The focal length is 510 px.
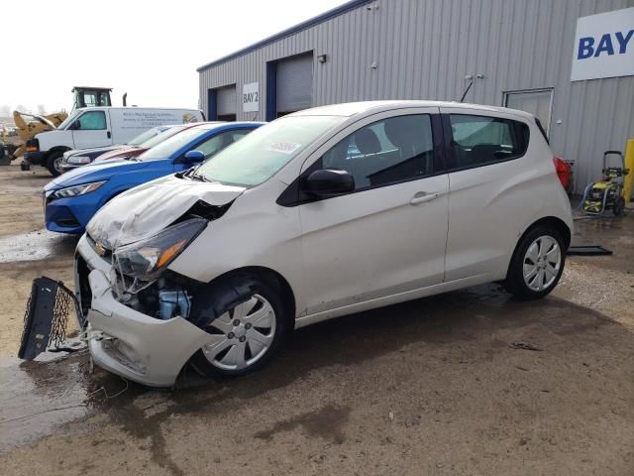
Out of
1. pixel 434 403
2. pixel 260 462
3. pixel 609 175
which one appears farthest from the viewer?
pixel 609 175

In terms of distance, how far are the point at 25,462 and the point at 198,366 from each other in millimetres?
926

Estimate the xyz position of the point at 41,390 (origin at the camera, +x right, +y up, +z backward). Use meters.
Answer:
(-1.66, -0.92, -3.08)

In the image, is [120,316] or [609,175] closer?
[120,316]

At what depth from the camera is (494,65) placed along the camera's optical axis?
11.6 m

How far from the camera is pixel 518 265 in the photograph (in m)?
4.22

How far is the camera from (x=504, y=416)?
274 cm

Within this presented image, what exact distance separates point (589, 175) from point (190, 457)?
1011cm

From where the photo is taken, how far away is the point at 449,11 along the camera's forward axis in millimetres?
12430

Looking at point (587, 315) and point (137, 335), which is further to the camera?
point (587, 315)

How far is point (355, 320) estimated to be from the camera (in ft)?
13.4

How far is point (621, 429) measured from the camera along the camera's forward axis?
2615 millimetres

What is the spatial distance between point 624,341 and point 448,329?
1240 mm

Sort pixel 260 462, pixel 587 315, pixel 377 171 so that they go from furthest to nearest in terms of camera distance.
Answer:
1. pixel 587 315
2. pixel 377 171
3. pixel 260 462

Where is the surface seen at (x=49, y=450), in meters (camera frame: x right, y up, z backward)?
(-1.31, -1.04, -2.49)

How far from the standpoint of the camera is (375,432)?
260 cm

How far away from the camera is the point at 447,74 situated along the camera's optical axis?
12.7 meters

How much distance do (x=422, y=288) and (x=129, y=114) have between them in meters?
14.4

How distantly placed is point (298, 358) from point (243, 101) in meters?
22.3

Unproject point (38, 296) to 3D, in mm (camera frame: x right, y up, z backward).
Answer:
(-1693, -352, -3098)

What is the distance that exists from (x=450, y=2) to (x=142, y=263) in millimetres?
12018

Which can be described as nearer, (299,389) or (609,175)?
(299,389)

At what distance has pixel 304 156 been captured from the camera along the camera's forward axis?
10.6 ft
